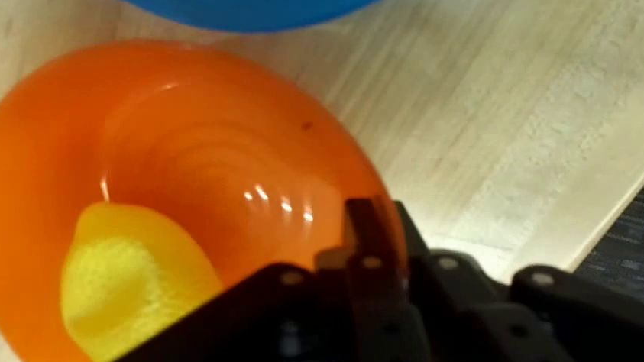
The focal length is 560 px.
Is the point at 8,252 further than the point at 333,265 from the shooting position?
Yes

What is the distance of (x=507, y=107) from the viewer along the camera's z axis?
0.619ft

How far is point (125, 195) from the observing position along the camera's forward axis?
0.597 ft

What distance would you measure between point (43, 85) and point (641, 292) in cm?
160.0

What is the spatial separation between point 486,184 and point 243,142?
0.086 m

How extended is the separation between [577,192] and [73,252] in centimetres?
16.9

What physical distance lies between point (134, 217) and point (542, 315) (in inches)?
4.77

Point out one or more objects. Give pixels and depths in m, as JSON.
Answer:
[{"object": "yellow lemon", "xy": [131, 279], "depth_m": 0.165}]

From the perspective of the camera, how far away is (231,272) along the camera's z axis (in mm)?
191

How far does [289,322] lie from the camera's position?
0.112 meters

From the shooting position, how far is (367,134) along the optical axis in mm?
190

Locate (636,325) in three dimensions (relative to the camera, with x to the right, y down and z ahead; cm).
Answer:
(5.8, 2.7, 10.9)

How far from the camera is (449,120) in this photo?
18.9 cm

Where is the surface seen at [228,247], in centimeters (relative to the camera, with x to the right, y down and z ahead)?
(-3.2, 2.3, 18.8)

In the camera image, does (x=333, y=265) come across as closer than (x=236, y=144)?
Yes

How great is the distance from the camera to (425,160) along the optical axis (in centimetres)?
19.4

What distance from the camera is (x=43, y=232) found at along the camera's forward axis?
0.568 feet
